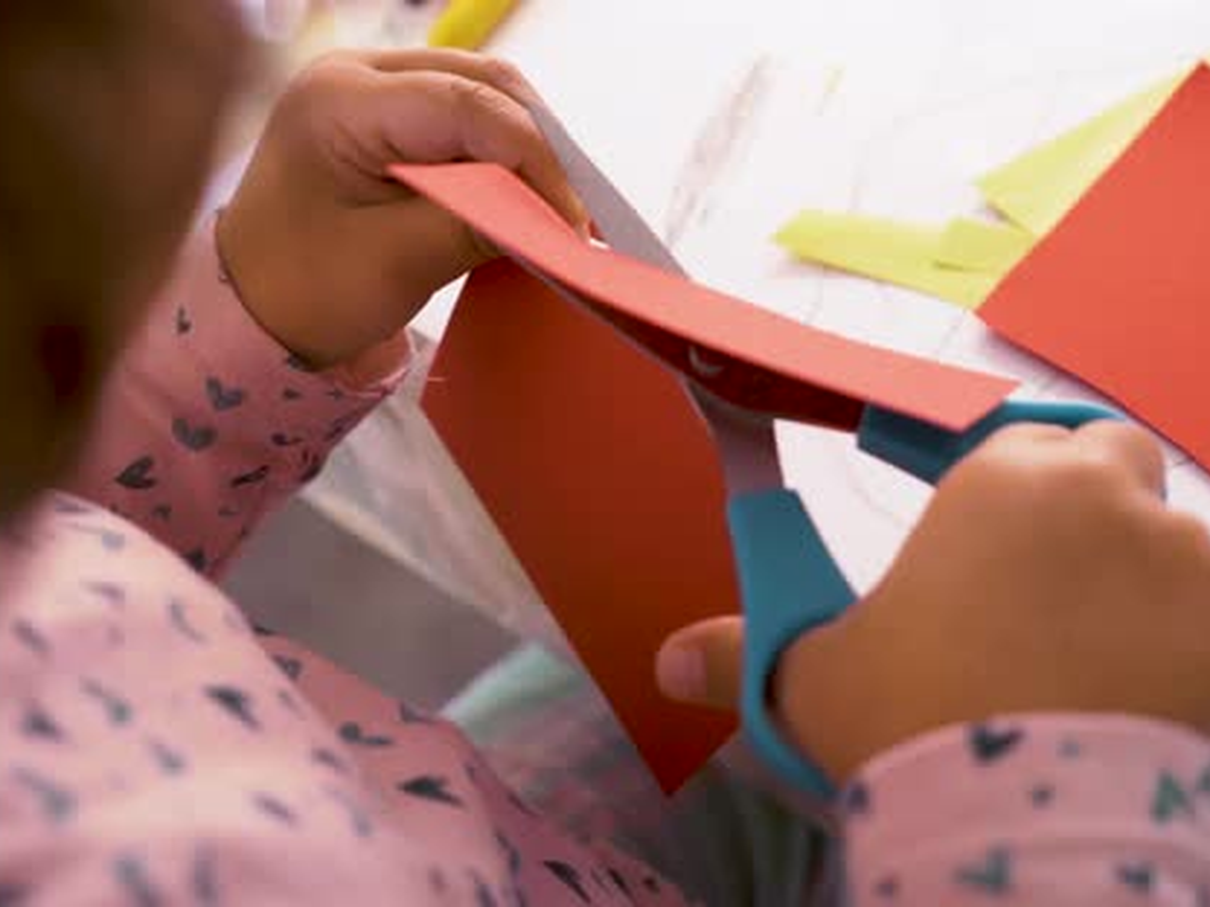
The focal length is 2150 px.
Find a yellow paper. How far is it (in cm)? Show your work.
Pixel: (882, 254)
Endpoints: (786, 222), (993, 286)
Size in the image = sqrt((993 - 786)^2 + (286 - 222)^2) = 217 px
True size ≈ 4.7 cm
Depth = focal length * true size / size in the image = 2150 * 4.7 / 217 = 46.6 cm
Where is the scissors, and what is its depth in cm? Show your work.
Pixel: (757, 478)
Endpoints: (536, 106), (833, 792)
Size in the image = sqrt((833 - 536)^2 + (792 - 106)^2) = 748 px
True size ≈ 12.2 cm
Depth = focal length * true size / size in the image = 2150 * 12.2 / 748 = 35.1 cm
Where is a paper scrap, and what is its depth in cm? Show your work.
Pixel: (699, 303)
Endpoints: (391, 170), (984, 414)
Size in the image = sqrt((984 - 391)^2 + (414 - 170)^2) = 641 px
True size ≈ 10.5 cm
Depth = focal length * true size / size in the image = 2150 * 10.5 / 641 = 35.2 cm
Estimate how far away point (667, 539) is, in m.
0.412
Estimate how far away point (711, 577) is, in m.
0.409
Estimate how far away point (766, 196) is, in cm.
48.0
